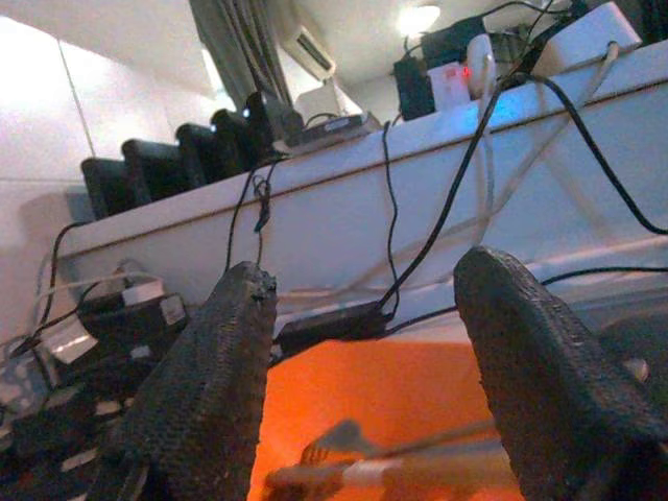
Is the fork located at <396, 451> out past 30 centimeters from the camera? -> No.
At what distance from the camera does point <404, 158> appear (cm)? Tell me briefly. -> From the lens, point <404, 158> is about 50.2 centimeters away.
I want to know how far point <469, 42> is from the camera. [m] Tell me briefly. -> Seen from the camera, point <469, 42> lies at a depth of 0.505 meters.
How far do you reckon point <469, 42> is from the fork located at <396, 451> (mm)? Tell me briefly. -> Measured point to point, point <469, 42> and the fork located at <396, 451> are 486 millimeters apart.
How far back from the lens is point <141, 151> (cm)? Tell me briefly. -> From the lens, point <141, 151> is about 64.2 centimeters away.
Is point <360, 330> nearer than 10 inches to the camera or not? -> No.
